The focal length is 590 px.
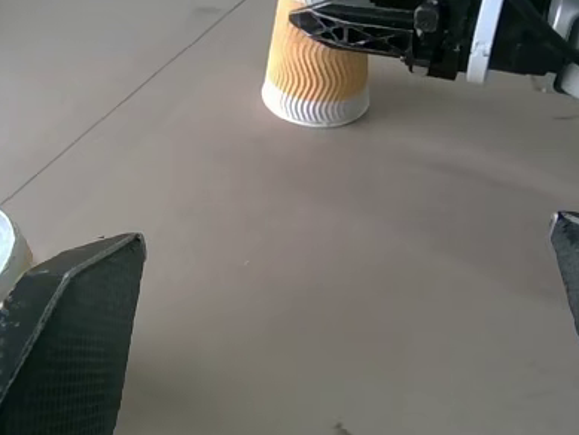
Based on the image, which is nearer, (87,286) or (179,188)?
(87,286)

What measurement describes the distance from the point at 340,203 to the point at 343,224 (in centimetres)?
1.7

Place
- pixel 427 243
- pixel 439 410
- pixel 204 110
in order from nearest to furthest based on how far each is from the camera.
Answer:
pixel 439 410 < pixel 427 243 < pixel 204 110

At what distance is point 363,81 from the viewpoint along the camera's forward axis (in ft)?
1.281

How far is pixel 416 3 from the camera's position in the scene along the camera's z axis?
359mm

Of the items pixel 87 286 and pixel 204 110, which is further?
pixel 204 110

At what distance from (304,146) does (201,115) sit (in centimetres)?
7.7

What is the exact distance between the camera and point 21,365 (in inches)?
2.45

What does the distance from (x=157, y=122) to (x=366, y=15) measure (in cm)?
15.7

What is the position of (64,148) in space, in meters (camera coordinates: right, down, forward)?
(-0.140, -0.043, 0.366)

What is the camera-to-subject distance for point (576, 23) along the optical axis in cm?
27.8

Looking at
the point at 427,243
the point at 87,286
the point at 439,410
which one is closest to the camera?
the point at 87,286

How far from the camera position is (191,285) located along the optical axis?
294mm

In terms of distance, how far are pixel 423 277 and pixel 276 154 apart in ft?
0.413

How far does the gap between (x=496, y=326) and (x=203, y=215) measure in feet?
0.542

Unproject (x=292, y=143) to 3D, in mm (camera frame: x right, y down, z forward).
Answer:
(2, -47, 379)

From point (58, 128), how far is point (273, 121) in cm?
14.0

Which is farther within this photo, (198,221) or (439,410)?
(198,221)

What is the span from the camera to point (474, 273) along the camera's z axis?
30.3 cm

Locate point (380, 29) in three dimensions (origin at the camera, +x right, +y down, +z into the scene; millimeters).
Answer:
(50, -103, 321)

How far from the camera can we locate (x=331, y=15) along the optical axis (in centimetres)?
32.8

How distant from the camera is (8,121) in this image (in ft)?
1.258

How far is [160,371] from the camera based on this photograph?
259 millimetres
